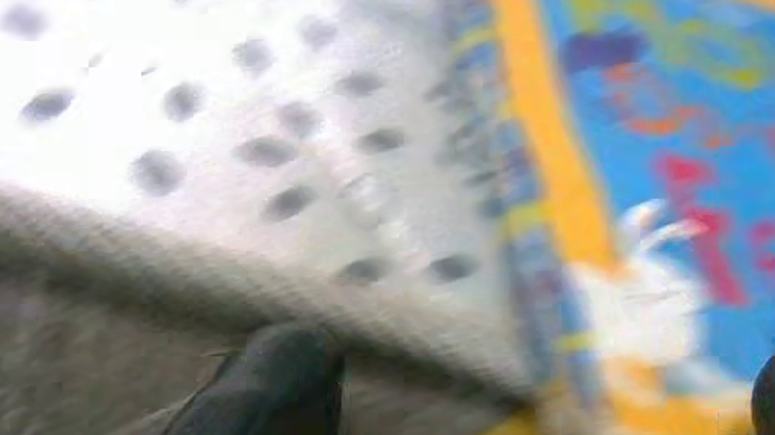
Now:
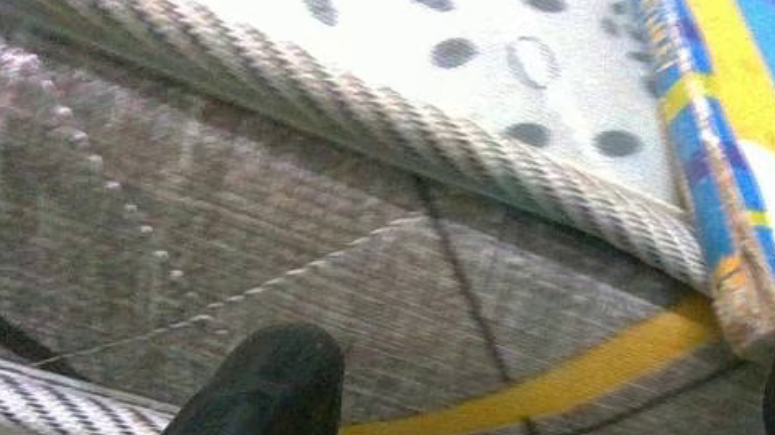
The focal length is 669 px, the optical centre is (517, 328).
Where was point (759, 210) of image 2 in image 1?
[584, 332]
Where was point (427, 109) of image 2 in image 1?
[256, 273]
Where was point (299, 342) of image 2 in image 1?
on the gripper
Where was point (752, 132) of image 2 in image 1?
[583, 251]
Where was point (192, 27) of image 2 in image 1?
[26, 224]
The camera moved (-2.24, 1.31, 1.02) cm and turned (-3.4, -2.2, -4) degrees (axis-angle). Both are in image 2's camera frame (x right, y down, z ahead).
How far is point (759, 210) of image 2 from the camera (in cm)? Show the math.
Match in image 1: (584, 332)
Lens distortion: small
Without the rotation = (584, 332) rotated by (3.4, 2.2, 4) degrees = (611, 298)
Shift in x = 611 − 759 = -148 px
Pixels from centre = 611 − 517 = 94 px
Depth = (focal length × move right − pixels from centre × move ahead) / shift = (669 × (-2.24) − 94 × 1.02) / (-148) = (-1498.56 − 95.88) / (-148) = -1594.44 / (-148) = 10.8 cm
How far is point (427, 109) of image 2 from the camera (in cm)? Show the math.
Match in image 1: (256, 273)
Lens distortion: small
Without the rotation = (256, 273) rotated by (3.4, 2.2, 4) degrees = (289, 217)
Shift in x = 289 − 427 = -138 px
Pixels from centre = 289 − 517 = -228 px
Depth = (focal length × move right − pixels from centre × move ahead) / shift = (669 × (-2.24) − (-228) × 1.02) / (-138) = (-1498.56 − (-232.56)) / (-138) = -1266 / (-138) = 9.2 cm
